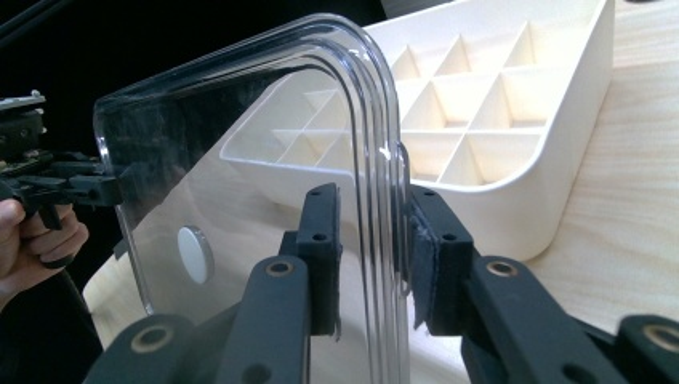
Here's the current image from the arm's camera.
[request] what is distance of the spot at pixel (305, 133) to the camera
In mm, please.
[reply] approximately 168 millimeters
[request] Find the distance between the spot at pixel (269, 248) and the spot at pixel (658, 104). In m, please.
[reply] approximately 0.260 meters
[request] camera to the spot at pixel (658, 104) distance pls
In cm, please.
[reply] approximately 22.1 centimeters
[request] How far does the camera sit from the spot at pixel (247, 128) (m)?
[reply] approximately 0.185 meters
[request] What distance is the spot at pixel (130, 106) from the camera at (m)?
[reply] approximately 0.249 meters
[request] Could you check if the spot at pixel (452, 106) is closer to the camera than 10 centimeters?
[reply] no
